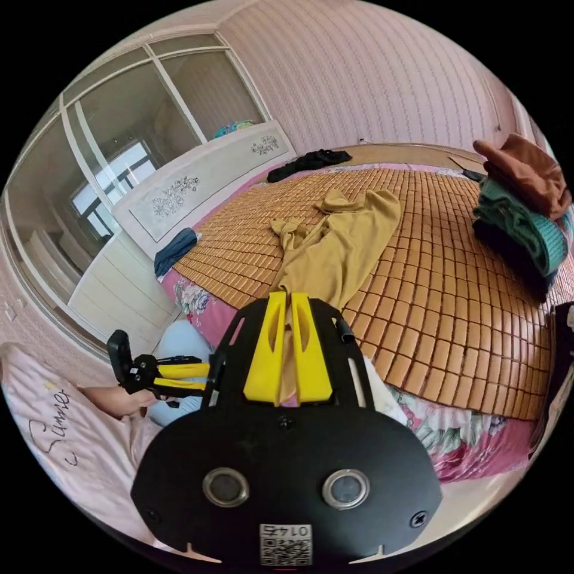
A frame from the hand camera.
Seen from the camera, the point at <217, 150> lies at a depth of 1029 millimetres.
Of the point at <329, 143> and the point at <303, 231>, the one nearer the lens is the point at <303, 231>.
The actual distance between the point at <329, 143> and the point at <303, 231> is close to 1728 millimetres.
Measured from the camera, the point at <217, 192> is 1149 millimetres away.
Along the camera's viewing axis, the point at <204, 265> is 553 millimetres out.
